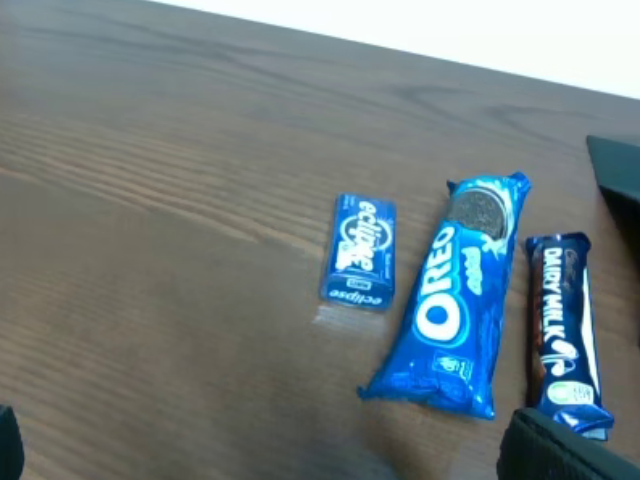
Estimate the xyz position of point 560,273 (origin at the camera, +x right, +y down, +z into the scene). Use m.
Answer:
(0.135, 0.019, 0.315)

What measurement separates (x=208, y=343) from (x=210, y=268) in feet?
0.180

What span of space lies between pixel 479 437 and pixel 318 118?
291 mm

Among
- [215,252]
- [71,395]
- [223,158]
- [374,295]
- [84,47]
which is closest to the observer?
[71,395]

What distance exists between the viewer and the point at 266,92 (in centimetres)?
47.8

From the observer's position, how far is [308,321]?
0.293 metres

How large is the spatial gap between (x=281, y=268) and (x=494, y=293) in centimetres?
11.9

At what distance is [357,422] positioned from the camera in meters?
0.252

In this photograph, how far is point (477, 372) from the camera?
24.1 centimetres

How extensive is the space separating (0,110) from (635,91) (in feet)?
2.013

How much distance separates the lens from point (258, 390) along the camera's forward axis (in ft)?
0.838

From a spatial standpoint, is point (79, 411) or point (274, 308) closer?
point (79, 411)

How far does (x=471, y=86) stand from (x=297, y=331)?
36.7cm

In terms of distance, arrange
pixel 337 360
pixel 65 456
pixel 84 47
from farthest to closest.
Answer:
pixel 84 47, pixel 337 360, pixel 65 456

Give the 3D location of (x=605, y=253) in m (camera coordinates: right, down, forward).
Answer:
(0.192, 0.010, 0.379)

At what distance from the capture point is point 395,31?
591mm

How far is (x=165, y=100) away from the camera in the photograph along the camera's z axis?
0.443 metres

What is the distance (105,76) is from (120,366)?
1.029 ft

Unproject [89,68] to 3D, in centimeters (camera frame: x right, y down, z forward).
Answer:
(-21.4, -16.0, 46.6)

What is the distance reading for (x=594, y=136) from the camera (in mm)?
500

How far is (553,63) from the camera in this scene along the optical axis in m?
0.583

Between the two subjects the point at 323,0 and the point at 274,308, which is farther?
the point at 323,0

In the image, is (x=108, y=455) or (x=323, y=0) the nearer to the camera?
(x=108, y=455)
